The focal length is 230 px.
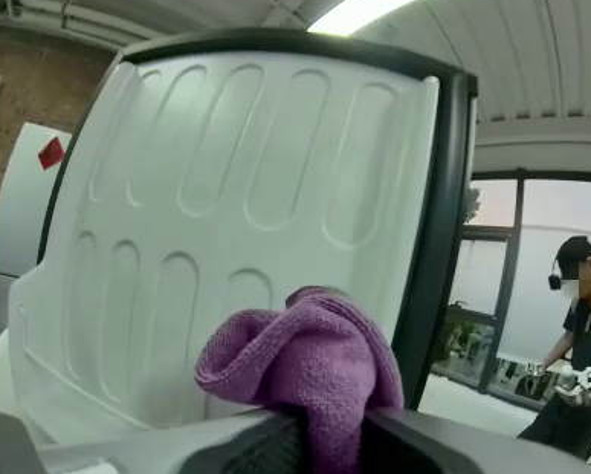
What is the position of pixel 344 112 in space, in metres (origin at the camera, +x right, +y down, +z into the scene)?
(0.036, -0.101, 0.179)

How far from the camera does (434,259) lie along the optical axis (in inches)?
5.58

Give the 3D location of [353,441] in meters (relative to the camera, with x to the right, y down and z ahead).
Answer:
(0.021, 0.081, 0.067)

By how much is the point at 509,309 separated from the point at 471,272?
485mm

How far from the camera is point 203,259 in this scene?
0.171m

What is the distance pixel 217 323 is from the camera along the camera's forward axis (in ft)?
0.520

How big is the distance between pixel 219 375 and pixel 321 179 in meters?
0.140

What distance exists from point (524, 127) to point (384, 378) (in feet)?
8.062

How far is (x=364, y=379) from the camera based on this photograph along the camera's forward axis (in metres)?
0.079

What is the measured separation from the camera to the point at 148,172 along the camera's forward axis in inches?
7.74

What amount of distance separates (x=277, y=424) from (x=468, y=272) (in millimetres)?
2344

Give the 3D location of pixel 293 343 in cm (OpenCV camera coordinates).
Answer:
(-0.2, 4.4, 9.0)

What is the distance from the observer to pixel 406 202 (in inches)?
5.90

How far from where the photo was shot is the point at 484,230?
68.08 inches

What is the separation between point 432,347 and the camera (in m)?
0.129

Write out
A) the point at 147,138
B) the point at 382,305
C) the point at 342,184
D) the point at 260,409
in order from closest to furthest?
1. the point at 260,409
2. the point at 382,305
3. the point at 342,184
4. the point at 147,138

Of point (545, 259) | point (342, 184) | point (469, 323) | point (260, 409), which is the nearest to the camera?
point (260, 409)

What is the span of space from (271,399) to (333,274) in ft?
0.295

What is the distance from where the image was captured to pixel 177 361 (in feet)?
0.517

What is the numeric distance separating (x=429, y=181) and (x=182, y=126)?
211 mm

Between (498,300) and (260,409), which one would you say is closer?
(260,409)

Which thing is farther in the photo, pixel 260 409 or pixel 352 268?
pixel 352 268

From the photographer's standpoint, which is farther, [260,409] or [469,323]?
[469,323]
